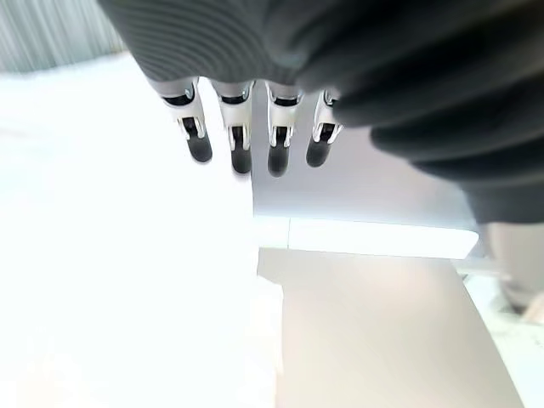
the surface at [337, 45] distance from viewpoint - 2.3 inches
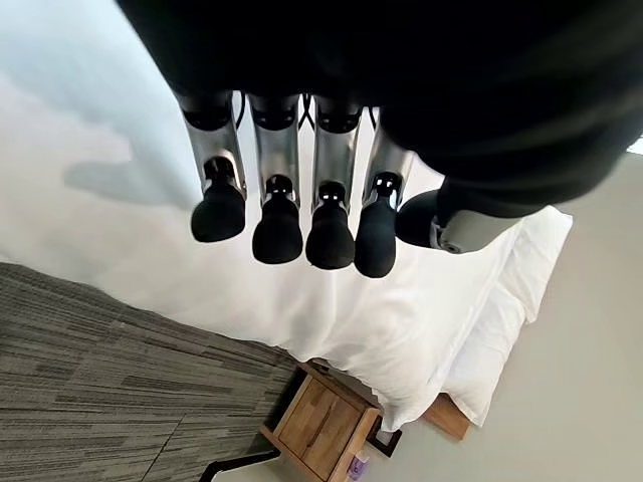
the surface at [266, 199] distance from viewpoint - 4.9 inches
